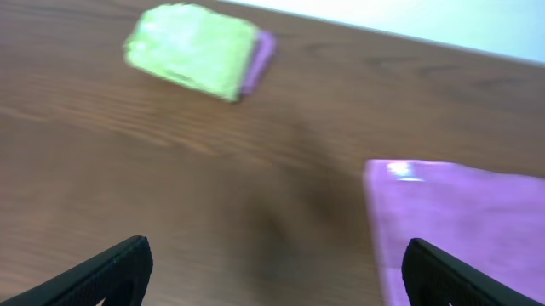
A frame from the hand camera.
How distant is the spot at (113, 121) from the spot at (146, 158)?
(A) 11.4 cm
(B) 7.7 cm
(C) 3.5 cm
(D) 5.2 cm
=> B
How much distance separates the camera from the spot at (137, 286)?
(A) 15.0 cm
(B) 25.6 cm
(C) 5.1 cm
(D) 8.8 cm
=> D
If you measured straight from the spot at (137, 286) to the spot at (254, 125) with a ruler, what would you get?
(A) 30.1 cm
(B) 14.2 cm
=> A
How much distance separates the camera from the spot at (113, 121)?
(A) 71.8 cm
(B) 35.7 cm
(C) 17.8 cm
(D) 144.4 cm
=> B
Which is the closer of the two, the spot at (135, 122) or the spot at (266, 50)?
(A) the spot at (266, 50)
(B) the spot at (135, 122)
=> B
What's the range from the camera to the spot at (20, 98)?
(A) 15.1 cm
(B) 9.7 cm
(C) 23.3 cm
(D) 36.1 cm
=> D
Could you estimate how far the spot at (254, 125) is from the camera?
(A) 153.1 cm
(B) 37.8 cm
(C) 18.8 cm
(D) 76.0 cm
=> B
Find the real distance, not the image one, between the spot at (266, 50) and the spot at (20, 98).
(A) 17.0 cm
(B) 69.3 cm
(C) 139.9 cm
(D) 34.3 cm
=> D
